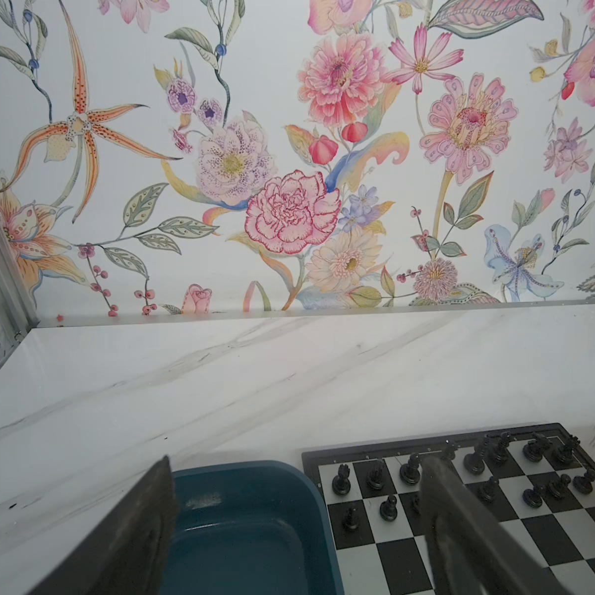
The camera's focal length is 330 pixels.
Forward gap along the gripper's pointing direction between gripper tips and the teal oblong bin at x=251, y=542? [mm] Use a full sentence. The teal oblong bin at x=251, y=542 lies ahead of the gripper tips, along the gripper axis, by 111mm.
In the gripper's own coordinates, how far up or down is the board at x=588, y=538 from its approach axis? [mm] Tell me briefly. Move 237mm down.
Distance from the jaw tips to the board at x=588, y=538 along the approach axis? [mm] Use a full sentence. The gripper's remaining advance to be level with the board at x=588, y=538 is 111mm.
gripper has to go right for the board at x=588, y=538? Yes
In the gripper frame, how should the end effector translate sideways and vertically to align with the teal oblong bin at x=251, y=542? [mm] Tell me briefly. Move the gripper 39mm left and 235mm down.
